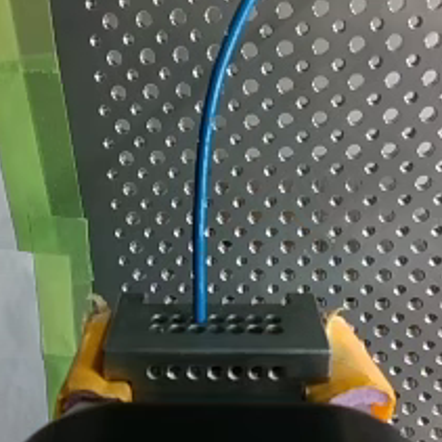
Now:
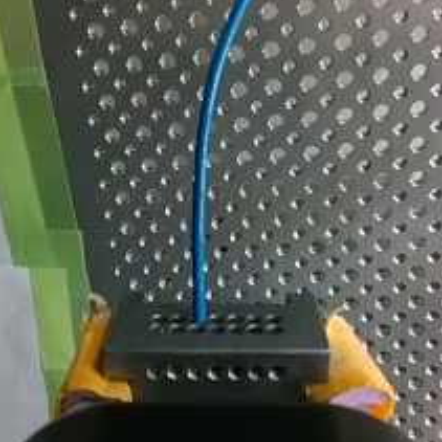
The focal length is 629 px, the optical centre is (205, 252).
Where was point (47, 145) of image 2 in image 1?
[56, 133]
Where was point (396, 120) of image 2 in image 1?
[405, 124]
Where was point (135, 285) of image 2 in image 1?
[138, 276]
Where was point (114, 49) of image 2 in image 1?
[128, 40]
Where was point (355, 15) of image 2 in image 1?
[369, 18]
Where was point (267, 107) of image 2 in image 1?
[277, 106]
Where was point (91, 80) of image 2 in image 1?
[103, 70]
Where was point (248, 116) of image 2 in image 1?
[258, 113]
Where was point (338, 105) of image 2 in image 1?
[348, 107]
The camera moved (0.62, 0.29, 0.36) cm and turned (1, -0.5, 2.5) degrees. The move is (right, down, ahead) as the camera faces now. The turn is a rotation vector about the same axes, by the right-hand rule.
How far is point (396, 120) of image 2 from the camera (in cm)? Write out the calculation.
In image 1: (405, 124)
Lens distortion: small
Corrected for the turn = (405, 124) rotated by (-1, 0.5, -2.5) degrees = (405, 126)
Disparity in x = 405 - 396 = 9 px, too small to triangulate
Depth ~ 36.0 cm
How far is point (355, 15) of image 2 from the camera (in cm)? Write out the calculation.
In image 1: (369, 18)
Lens distortion: small
Corrected for the turn = (369, 18) rotated by (-1, 0.5, -2.5) degrees = (364, 23)
Disparity in x = 364 - 355 = 9 px, too small to triangulate
Depth ~ 34.3 cm
